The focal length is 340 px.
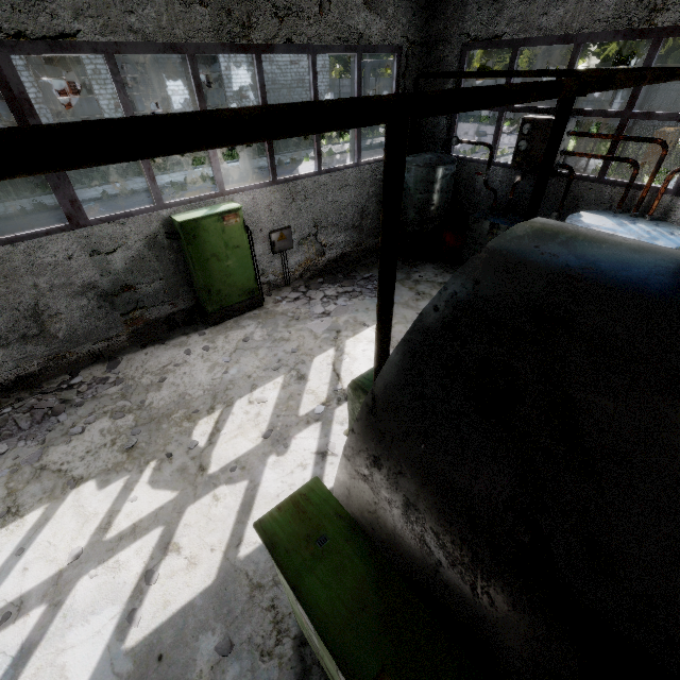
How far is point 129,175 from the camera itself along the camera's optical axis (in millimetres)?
20953

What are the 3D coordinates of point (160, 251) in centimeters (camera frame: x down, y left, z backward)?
(-183, 368, -700)

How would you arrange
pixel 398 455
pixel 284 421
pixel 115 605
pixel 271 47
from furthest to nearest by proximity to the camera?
pixel 271 47
pixel 284 421
pixel 115 605
pixel 398 455

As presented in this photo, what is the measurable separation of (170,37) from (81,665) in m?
8.54

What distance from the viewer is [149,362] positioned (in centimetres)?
708

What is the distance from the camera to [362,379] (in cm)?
469

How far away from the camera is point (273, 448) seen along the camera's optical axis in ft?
17.7

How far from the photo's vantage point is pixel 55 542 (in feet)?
14.4

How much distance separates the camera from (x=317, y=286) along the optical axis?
9383 mm

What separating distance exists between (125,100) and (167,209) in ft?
5.82

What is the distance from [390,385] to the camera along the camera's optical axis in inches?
85.0

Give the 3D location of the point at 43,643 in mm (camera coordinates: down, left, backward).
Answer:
(3213, 3146, -3602)

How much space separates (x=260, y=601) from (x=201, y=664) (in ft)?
2.38

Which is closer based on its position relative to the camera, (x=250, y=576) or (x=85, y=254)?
(x=250, y=576)

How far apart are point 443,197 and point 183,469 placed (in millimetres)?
8957

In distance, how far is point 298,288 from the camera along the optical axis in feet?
30.6

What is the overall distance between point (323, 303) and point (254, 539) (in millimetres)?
5560

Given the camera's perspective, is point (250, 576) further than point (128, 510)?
No

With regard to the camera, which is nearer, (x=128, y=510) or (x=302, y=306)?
(x=128, y=510)

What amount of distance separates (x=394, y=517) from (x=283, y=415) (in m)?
4.01

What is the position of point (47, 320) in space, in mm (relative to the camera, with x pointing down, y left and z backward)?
(-364, 5418, -6293)

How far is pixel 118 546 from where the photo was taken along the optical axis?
14.2 feet

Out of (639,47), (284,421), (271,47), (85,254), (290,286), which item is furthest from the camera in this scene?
(639,47)
